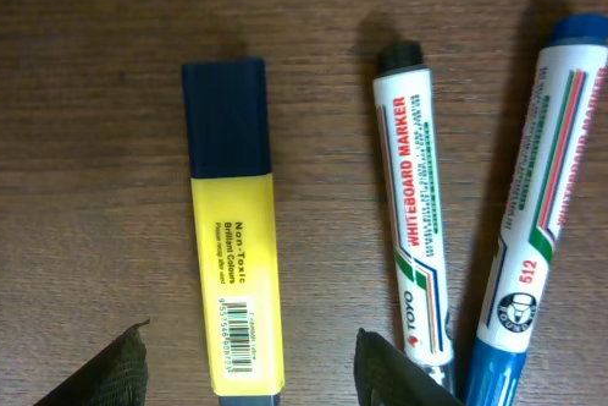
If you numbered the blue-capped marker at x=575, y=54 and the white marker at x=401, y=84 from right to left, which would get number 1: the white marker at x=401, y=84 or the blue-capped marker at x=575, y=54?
the blue-capped marker
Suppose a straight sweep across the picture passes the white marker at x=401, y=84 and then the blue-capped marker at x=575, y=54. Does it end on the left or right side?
right
